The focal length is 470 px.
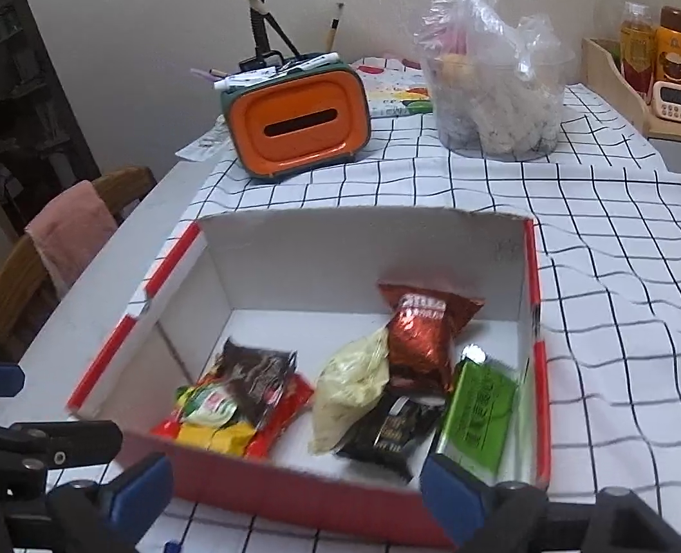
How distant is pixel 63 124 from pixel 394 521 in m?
3.255

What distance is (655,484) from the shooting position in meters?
0.254

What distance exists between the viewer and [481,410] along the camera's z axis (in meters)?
0.303

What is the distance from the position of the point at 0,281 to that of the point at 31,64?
2.770 metres

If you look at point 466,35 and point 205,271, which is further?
point 466,35

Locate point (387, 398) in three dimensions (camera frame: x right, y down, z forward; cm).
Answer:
(3.3, 8.3, 32.4)

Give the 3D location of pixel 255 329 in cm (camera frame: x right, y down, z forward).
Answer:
(-7.9, 4.9, 43.8)

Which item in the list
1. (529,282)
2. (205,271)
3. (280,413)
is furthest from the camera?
(205,271)

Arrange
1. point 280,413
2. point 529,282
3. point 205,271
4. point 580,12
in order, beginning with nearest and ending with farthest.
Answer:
1. point 529,282
2. point 280,413
3. point 205,271
4. point 580,12

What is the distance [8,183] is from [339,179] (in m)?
3.266

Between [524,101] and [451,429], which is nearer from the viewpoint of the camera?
[451,429]

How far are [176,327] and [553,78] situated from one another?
0.552 metres

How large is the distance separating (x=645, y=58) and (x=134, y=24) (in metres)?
1.057

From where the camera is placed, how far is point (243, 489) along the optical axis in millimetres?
249

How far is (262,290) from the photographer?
44.0 cm

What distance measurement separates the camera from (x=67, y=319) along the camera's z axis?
515 millimetres

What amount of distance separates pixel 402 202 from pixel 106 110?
3.069ft

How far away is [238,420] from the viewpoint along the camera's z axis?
0.320 m

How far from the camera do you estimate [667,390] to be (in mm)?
309

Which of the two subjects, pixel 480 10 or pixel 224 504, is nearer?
pixel 224 504

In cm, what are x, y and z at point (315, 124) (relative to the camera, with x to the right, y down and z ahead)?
(-3.1, -20.7, 62.9)

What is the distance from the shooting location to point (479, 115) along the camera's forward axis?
1.963 feet

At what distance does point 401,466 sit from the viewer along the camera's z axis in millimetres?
282
